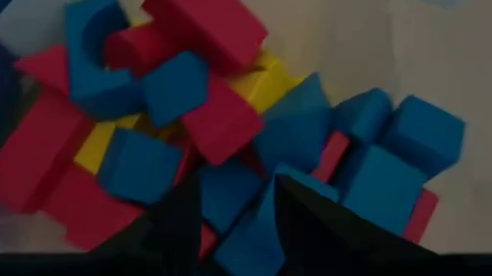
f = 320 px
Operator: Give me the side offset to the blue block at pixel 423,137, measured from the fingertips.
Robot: right by 8.1 cm
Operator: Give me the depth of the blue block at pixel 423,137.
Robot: 13.6 cm
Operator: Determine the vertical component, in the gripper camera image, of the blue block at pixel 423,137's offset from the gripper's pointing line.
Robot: up by 0.6 cm
